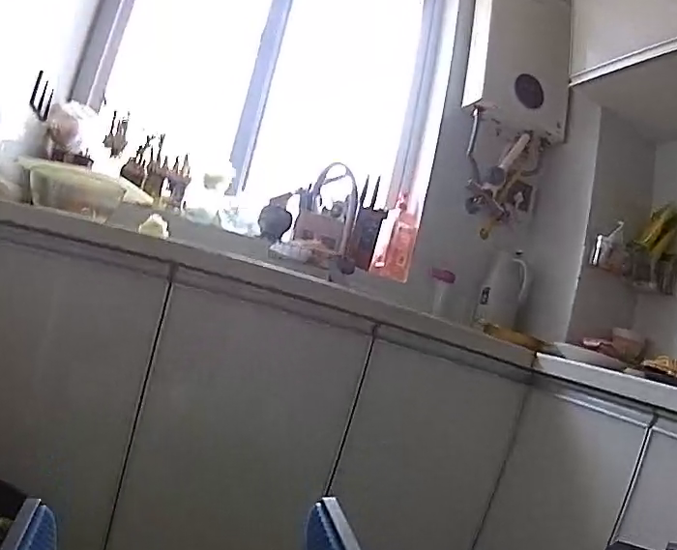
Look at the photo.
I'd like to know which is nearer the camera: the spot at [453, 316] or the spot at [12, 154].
The spot at [12, 154]

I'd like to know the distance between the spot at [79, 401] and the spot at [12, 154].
Around 0.591 m

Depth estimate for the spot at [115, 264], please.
Around 0.998 m

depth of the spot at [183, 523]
Around 1.036 m

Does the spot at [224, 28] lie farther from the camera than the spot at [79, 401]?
Yes

